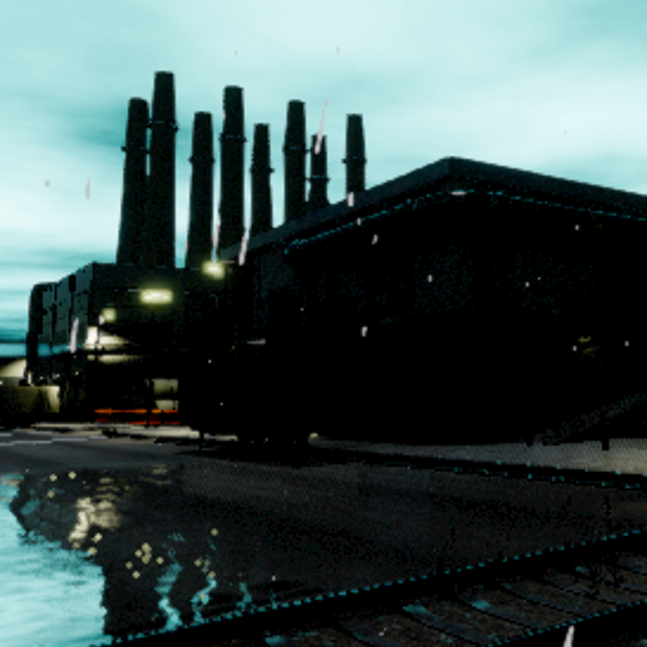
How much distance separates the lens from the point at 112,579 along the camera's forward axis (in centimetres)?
1068

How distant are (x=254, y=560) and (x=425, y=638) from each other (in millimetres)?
4647

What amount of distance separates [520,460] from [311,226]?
19.6 m

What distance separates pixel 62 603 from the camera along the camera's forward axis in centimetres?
963

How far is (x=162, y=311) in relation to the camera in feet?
260

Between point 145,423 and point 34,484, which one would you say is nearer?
point 34,484

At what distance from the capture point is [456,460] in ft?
70.5

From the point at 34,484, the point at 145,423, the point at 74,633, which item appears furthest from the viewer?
the point at 145,423

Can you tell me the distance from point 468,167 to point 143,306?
2171 inches

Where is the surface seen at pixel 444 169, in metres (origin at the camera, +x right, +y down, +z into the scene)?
(4.75, -5.95, 28.10)

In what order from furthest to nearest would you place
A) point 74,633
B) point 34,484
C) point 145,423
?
point 145,423 → point 34,484 → point 74,633

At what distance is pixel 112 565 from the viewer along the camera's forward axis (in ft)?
38.0

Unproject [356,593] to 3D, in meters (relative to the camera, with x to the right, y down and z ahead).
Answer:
(0.40, 2.55, 7.68)

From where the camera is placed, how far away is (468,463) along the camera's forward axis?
21046mm

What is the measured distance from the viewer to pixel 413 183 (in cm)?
2983

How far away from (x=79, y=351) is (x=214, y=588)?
67709 millimetres

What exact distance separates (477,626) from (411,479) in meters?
12.6

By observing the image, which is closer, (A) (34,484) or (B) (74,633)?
(B) (74,633)

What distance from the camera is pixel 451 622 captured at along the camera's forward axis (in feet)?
24.4

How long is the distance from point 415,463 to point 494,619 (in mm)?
15845

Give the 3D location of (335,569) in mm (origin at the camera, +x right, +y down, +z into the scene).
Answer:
(257, 3131, 10344)

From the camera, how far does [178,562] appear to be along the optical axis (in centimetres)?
1144
